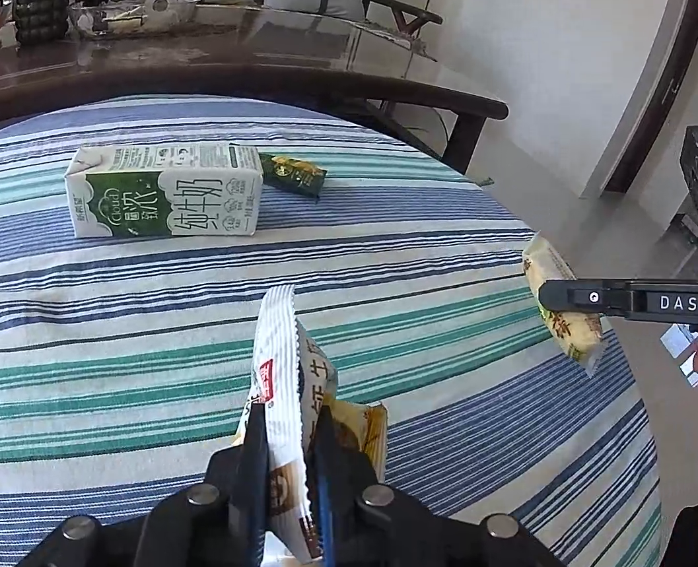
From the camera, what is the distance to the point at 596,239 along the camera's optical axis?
174.3cm

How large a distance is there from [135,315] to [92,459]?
0.080 m

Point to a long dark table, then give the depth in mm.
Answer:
(162, 62), 411 mm

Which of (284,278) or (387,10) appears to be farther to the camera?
(387,10)

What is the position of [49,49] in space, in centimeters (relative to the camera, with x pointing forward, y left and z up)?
(42.4, 44.4, 38.2)

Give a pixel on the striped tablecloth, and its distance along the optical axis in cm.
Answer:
[30,352], 14.9 cm

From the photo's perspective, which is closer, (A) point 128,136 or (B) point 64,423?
(B) point 64,423

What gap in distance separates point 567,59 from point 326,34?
1910mm

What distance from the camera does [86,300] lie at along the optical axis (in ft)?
0.594

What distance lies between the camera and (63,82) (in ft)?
1.088

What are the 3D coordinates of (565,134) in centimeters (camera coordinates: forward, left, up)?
(207.1, -132.0, 88.7)

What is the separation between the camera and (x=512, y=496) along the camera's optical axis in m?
0.172

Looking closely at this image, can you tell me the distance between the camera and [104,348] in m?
0.165

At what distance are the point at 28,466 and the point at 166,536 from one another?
0.373 ft

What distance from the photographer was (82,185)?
0.187 meters

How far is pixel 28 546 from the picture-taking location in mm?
91

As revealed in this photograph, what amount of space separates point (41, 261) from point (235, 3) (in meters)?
1.843

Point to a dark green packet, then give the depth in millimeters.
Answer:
(295,173), 297 millimeters

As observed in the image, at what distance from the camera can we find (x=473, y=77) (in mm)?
2467

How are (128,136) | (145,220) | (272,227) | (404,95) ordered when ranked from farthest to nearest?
(404,95) > (128,136) > (272,227) > (145,220)
